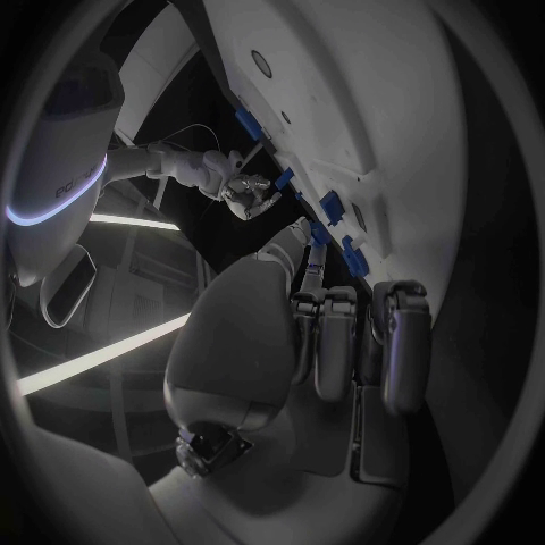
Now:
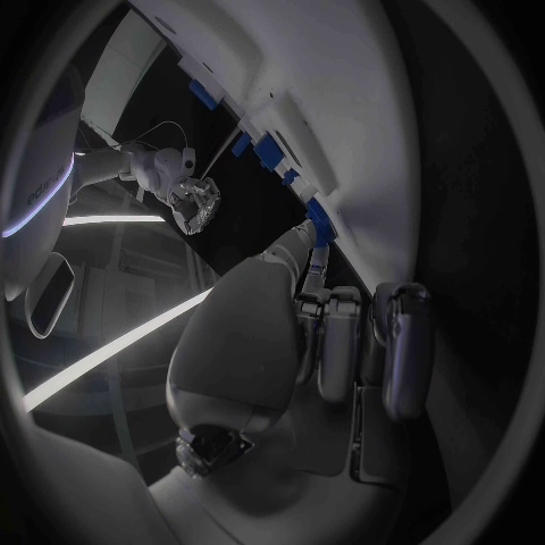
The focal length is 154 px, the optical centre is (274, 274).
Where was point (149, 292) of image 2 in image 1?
[158, 297]
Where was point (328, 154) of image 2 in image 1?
[395, 235]
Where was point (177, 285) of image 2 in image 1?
[186, 293]
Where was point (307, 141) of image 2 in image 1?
[382, 222]
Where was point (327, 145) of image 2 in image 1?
[397, 232]
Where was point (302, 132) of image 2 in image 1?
[381, 216]
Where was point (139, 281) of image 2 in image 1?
[148, 285]
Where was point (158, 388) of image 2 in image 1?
[160, 394]
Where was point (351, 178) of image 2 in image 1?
[408, 256]
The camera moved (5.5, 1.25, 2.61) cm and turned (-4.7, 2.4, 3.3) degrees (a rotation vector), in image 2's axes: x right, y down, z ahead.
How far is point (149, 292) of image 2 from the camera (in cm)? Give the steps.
In image 1: (158, 297)
Lens distortion: too large to triangulate
Depth by eye ≈ 207.9 cm
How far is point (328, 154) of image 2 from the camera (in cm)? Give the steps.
In image 1: (395, 235)
Lens distortion: too large to triangulate
Depth by eye ≈ 6.4 cm
